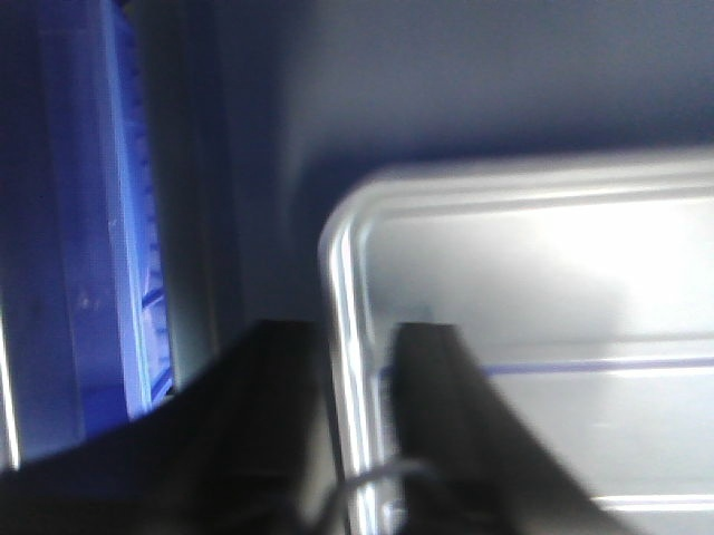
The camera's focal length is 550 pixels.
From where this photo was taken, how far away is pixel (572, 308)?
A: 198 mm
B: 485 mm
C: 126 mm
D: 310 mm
C
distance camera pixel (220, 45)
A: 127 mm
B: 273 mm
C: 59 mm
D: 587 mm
A
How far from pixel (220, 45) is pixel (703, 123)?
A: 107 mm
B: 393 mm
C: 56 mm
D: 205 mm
A
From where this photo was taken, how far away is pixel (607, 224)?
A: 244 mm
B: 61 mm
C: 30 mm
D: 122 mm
D
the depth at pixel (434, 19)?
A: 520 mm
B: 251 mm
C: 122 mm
C
